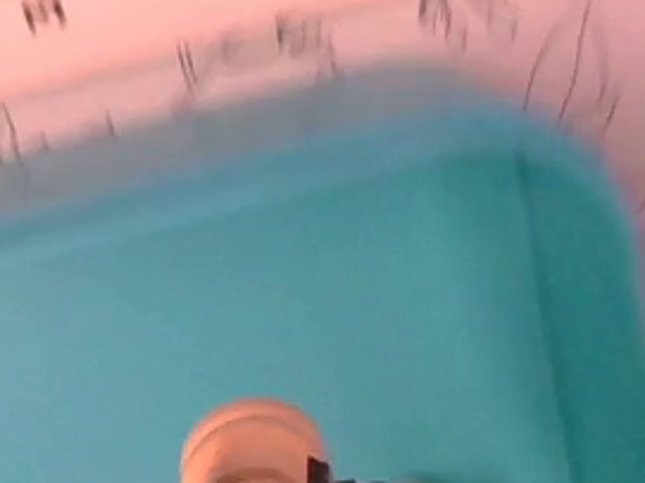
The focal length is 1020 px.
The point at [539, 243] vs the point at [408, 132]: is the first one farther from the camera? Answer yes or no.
yes

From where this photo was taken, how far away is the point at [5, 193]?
17.6 centimetres

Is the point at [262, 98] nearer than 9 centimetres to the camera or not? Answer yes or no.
no

